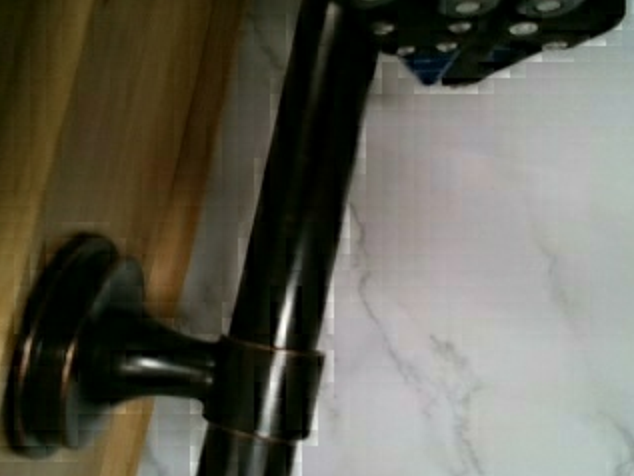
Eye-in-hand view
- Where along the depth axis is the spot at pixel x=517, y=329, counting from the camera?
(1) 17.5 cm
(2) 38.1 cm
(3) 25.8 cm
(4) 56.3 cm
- 2
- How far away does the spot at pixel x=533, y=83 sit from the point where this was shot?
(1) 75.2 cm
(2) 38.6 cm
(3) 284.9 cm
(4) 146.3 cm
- 2
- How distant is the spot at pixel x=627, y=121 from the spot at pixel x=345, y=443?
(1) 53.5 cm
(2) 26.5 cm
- 2
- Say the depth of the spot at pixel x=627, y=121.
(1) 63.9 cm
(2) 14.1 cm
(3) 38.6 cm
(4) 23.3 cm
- 3
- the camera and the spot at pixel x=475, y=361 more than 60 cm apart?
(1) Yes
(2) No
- 2
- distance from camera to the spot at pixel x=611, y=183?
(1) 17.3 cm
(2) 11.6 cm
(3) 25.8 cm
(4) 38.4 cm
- 4
